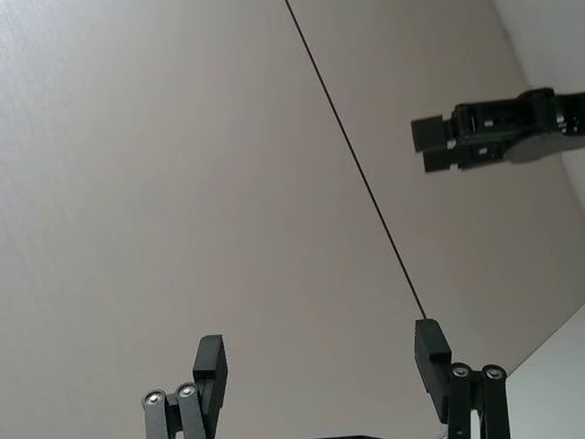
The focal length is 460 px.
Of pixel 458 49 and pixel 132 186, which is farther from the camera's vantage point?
pixel 458 49

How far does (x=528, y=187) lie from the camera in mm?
724

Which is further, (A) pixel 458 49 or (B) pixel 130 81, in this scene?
(A) pixel 458 49

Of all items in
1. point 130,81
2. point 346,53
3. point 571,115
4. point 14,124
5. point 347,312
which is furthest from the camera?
point 346,53

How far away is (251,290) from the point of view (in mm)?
485

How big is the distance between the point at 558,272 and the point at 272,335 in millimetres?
498

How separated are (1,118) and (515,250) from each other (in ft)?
2.194

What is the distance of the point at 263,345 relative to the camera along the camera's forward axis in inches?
18.86

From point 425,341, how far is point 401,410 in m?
0.408

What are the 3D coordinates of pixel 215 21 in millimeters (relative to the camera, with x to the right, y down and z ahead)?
(-91, -234, 531)

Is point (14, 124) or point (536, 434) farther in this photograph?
point (536, 434)

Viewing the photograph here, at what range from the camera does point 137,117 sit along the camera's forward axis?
46.9 centimetres

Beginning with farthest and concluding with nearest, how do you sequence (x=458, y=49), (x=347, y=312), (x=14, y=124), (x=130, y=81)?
1. (x=458, y=49)
2. (x=347, y=312)
3. (x=130, y=81)
4. (x=14, y=124)

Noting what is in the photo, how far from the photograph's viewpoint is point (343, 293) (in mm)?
535

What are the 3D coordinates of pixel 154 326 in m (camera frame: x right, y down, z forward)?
(-0.128, 0.099, 0.436)

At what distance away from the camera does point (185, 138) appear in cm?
48.7

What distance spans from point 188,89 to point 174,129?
5.1 cm

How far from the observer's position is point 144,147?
1.526 feet

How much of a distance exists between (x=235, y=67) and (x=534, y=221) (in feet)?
1.698

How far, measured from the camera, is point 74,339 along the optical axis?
0.404 meters

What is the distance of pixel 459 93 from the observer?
0.698m

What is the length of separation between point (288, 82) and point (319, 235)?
0.633 ft

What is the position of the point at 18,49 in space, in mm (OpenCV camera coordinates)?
(-262, -162, 432)
